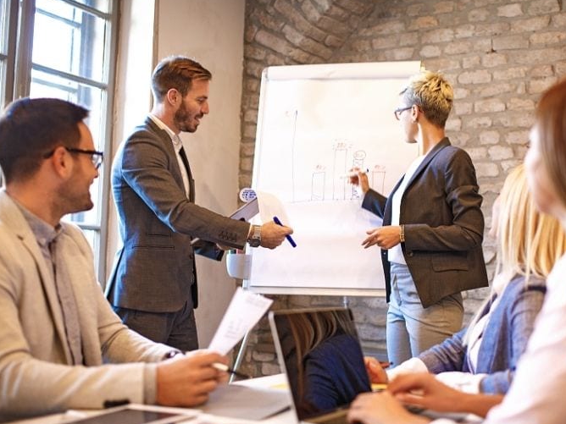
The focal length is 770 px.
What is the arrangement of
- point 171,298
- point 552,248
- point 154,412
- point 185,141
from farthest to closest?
1. point 185,141
2. point 171,298
3. point 552,248
4. point 154,412

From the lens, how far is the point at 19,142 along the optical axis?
1.75m

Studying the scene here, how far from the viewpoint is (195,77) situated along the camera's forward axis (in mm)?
3243

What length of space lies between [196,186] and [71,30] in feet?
3.67

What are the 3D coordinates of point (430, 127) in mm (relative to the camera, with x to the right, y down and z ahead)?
(626, -361, 3285)

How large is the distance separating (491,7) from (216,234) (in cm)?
248

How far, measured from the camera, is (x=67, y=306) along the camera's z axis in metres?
1.73

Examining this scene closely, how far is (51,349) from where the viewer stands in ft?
5.40

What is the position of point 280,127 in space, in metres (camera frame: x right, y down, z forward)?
(-0.02, -0.45, 4.04)

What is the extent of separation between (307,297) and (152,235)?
6.72ft

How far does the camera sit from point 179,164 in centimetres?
315

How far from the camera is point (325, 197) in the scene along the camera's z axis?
3.85 m

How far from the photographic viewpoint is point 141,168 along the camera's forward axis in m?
2.90

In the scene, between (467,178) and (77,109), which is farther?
(467,178)

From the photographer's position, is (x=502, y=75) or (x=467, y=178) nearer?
(x=467, y=178)

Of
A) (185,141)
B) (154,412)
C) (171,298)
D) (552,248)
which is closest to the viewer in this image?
(154,412)

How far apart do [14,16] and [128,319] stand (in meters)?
1.76

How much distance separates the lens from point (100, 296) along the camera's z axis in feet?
6.46

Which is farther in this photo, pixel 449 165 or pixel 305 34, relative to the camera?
pixel 305 34

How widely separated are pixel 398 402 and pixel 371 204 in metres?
2.40

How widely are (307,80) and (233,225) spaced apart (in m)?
1.27

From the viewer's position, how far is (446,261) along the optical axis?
3.11 m

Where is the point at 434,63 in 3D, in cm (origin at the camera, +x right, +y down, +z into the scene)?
(91, -90, 464)
